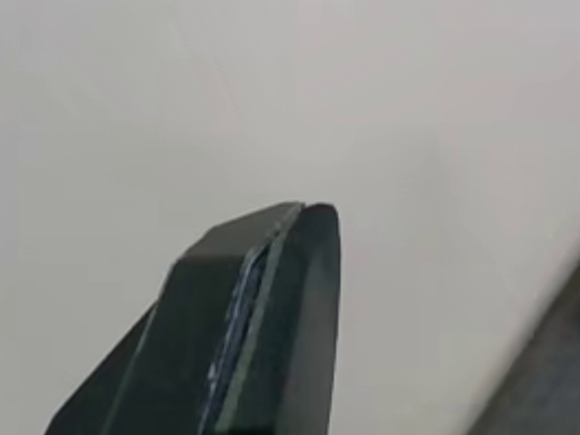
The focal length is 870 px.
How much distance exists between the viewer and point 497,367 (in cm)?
12.5

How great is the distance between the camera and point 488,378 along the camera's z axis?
4.91 inches

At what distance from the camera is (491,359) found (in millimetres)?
126

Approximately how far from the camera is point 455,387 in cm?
12.4

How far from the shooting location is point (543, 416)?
116 millimetres

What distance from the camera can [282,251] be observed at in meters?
0.07

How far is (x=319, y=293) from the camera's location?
3.19 inches

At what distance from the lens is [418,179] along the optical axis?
13.8 centimetres
